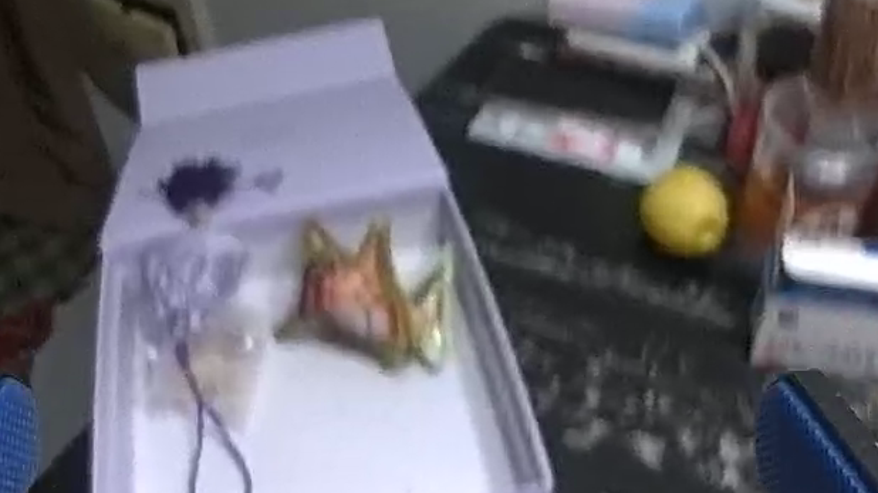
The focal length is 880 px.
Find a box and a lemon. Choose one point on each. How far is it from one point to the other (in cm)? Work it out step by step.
Box: at (411, 470), depth: about 43.7 cm
Lemon: at (686, 213), depth: about 51.3 cm
Difference across the image: about 21.2 cm
Depth difference = 51.3 - 43.7 = 7.6 cm
Straight-line distance = sqrt(difference across the image^2 + depth difference^2) = sqrt(21.2^2 + 7.6^2) = 22.5 cm
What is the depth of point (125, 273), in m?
0.513
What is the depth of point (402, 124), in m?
0.618
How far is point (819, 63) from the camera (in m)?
0.456
